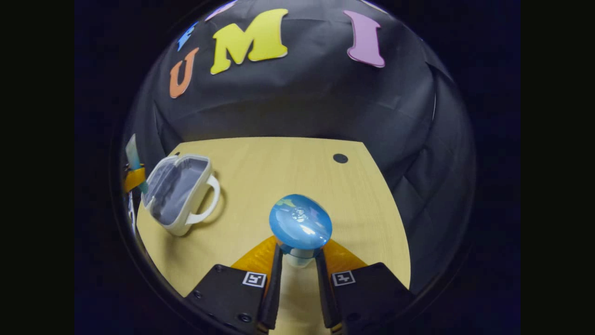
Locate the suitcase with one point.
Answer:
[178,190]

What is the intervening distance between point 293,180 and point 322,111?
33.5 centimetres

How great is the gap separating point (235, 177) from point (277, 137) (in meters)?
0.277

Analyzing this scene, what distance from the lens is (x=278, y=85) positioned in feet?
1.459

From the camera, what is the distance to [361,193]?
1.228 ft

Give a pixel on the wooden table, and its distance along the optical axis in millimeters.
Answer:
[279,172], 441 millimeters

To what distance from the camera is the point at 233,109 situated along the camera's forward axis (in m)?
0.544

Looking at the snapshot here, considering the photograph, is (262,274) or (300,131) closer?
(262,274)

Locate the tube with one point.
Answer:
(134, 156)

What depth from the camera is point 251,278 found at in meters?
0.066

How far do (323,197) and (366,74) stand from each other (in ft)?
1.660

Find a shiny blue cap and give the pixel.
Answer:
(300, 223)

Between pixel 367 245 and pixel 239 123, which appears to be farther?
pixel 239 123

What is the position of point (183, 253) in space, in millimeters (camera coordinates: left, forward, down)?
(256, 240, 190)

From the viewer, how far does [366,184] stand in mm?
397

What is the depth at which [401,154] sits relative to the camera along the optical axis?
0.641 meters

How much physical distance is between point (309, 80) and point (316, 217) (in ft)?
1.755

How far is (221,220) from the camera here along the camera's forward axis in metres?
0.317

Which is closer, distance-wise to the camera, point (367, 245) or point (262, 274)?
point (262, 274)

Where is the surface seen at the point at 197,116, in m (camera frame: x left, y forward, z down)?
(0.458, 0.553, -0.351)

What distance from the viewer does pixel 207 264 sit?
233 mm
